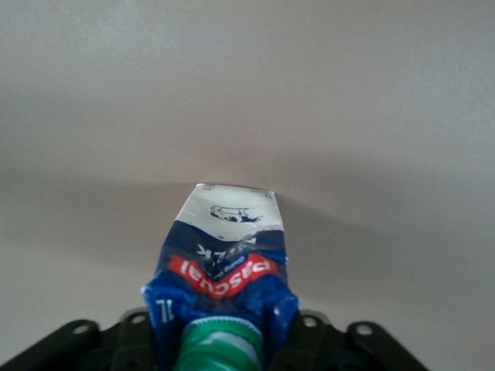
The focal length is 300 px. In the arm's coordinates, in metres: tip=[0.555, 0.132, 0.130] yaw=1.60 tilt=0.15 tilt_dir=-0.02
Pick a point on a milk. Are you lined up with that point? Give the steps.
Milk: at (223, 263)
Where the gripper would land: (237, 212)
Error right in the image ≈ -0.001 m
Error up in the image ≈ 0.027 m (measured parallel to the ground, though from here the point appears below the landing spot)
Image right, in the arm's axes = (cos(yaw), sin(yaw)) = (cos(1.60), sin(1.60)) = (-0.029, 1.000)
Image up, in the arm's axes = (-sin(yaw), cos(yaw)) = (-1.000, -0.029)
Move = error right × image right + error up × image up = -0.001 × (-0.029, 1.000) + 0.027 × (-1.000, -0.029) = (-0.027, -0.002) m
New position = tip + move = (0.555, 0.132) + (-0.027, -0.002) = (0.528, 0.130) m
Distance to move = √((-0.027)² + (-0.002)²) = 0.027 m
Lined up (within 0.02 m)? 0.027 ≥ 0.02, so no
